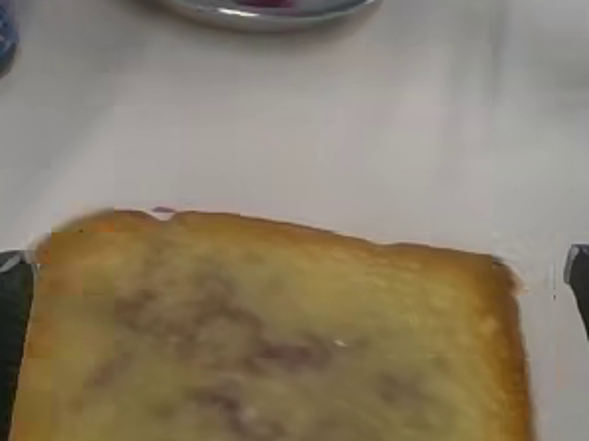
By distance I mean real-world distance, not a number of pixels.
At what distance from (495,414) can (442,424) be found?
0.015 metres

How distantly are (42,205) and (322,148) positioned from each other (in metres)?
0.098

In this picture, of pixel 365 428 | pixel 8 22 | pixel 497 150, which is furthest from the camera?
pixel 497 150

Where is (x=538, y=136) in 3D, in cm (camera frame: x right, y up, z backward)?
(9.2, 3.2, -30.3)

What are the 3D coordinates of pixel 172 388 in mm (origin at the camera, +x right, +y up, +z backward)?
(-29, -40, -186)

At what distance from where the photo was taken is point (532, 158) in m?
0.295

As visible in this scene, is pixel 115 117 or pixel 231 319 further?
pixel 115 117

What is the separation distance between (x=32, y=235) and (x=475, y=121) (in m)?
0.170

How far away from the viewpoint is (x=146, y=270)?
0.206 meters

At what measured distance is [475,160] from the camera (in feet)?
0.944

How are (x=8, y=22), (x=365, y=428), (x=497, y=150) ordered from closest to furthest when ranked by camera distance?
(x=365, y=428), (x=8, y=22), (x=497, y=150)

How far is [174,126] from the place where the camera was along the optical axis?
0.878ft

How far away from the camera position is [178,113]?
10.73 inches

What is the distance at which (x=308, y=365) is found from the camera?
0.645 ft

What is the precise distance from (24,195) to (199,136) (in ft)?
0.207

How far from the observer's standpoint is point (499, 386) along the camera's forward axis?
0.205 meters

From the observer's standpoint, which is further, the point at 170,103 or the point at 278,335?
the point at 170,103

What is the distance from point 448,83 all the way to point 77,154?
0.149m

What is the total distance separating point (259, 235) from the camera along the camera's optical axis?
8.69 inches

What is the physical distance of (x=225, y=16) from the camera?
0.955ft

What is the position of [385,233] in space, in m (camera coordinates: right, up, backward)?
(0.029, -0.004, -0.255)

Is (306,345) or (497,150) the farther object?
(497,150)

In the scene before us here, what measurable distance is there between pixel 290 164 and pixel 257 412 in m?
0.104
